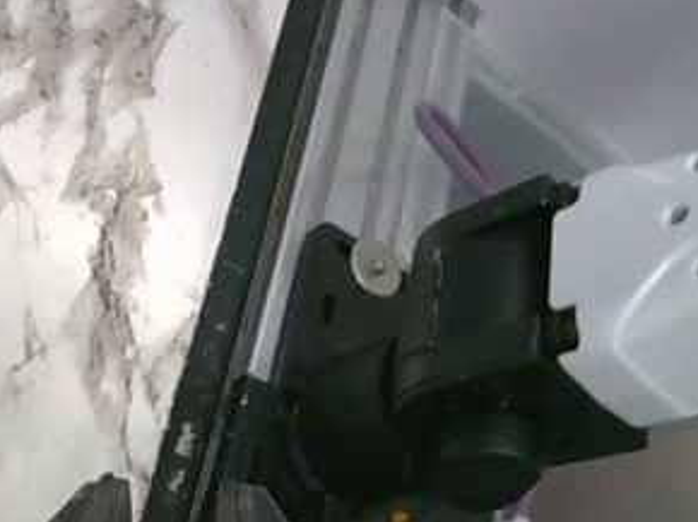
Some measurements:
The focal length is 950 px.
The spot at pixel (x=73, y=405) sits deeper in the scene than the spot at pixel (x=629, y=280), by 6.4 cm.
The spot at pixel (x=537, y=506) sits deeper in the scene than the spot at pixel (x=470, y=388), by 19.0 cm.
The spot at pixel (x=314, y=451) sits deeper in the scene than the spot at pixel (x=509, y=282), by 7.2 cm.
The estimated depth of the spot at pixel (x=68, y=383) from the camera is 33.2 cm.
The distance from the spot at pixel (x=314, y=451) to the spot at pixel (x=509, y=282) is 11.6 cm.
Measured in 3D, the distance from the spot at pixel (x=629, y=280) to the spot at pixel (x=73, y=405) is 19.0 cm.
